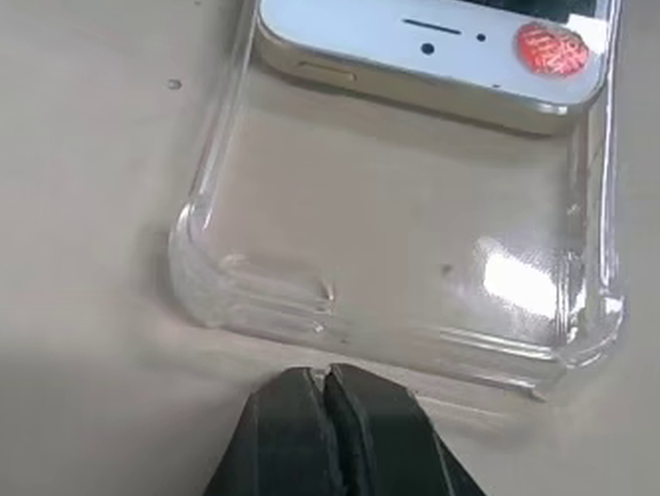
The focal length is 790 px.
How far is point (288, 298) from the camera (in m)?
0.105
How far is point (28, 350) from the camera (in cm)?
10.3
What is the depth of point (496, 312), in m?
0.108
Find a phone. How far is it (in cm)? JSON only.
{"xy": [462, 0], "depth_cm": 12.1}
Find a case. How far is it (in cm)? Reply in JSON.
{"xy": [389, 235], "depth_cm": 11.2}
